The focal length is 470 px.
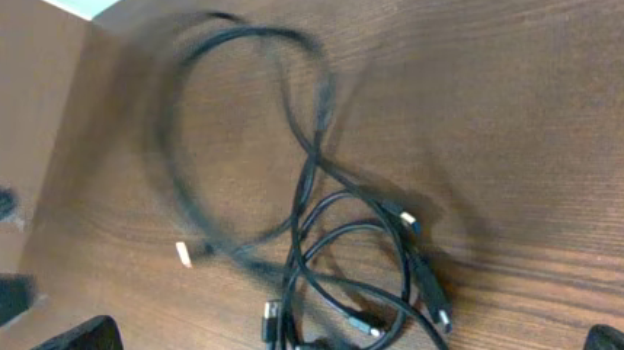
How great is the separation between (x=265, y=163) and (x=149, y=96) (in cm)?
31.3

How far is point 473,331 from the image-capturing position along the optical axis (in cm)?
25.8

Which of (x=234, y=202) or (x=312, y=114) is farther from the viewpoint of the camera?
(x=234, y=202)

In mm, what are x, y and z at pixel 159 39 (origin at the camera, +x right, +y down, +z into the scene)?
(-218, -195, 704)

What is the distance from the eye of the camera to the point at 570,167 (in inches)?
9.52

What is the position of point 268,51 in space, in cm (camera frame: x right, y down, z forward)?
(-4.3, -12.5, 48.7)

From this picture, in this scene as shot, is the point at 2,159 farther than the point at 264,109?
Yes

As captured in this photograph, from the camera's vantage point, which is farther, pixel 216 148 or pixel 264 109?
pixel 216 148

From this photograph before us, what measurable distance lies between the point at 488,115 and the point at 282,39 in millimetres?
251

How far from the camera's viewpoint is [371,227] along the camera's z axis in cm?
33.0

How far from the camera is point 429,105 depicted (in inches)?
12.66

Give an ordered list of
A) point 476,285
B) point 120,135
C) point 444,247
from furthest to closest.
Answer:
point 120,135 → point 444,247 → point 476,285

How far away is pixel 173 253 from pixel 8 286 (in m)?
0.32

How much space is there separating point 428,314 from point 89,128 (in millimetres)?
715

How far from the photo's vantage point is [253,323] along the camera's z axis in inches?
15.61

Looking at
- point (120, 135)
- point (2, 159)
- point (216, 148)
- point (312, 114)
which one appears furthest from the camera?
point (2, 159)

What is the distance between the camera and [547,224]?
0.24 meters

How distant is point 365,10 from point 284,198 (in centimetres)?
17.3

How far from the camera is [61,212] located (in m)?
0.80

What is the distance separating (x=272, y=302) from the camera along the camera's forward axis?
1.250 ft

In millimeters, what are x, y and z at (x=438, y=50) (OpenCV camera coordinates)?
(90, -89, 328)

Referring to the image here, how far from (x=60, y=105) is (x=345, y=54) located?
73.8 centimetres

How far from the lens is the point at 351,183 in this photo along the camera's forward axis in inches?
13.96
